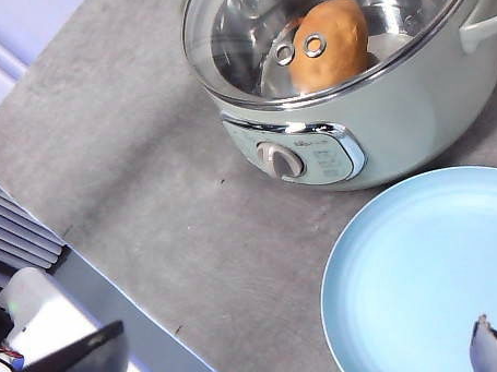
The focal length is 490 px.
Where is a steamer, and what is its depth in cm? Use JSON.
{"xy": [359, 111], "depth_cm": 33.8}
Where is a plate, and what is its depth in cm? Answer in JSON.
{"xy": [468, 296], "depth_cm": 36.6}
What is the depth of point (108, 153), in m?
0.608
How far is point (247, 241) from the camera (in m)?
0.471
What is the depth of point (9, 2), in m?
1.216
